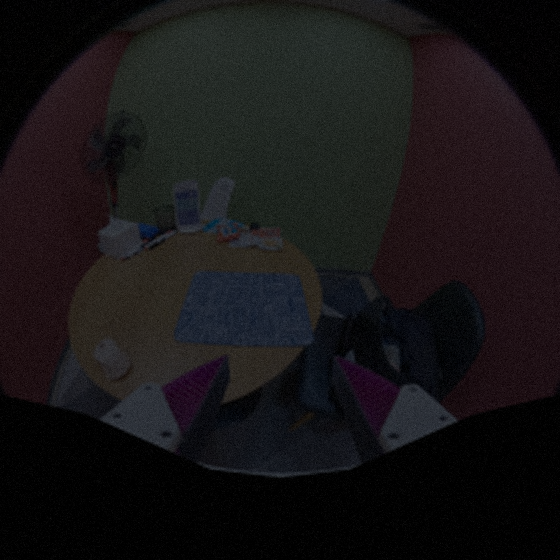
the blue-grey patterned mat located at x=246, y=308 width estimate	296 millimeters
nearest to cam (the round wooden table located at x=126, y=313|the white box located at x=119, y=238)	the round wooden table
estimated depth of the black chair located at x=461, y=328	508 millimeters
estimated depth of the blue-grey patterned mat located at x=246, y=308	512 millimeters
